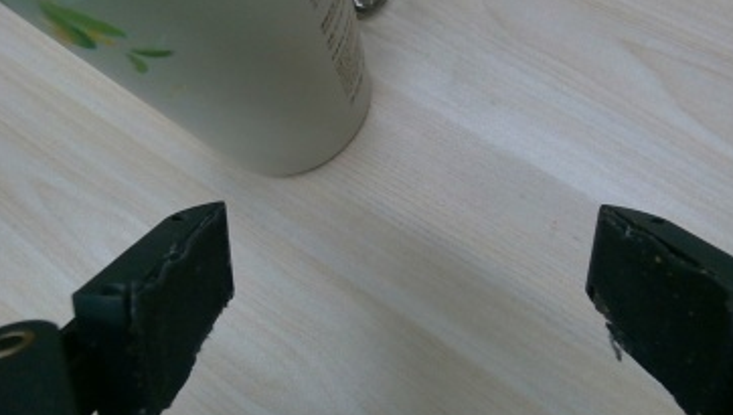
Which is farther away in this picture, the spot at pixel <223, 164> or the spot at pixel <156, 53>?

the spot at pixel <223, 164>

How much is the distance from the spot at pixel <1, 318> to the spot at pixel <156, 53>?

176 mm

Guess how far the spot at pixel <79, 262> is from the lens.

199 mm

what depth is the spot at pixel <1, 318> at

199 mm

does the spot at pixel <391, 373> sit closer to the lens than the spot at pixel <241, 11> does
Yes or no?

no

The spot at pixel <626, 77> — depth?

184 mm

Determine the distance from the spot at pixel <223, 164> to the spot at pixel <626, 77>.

180 mm

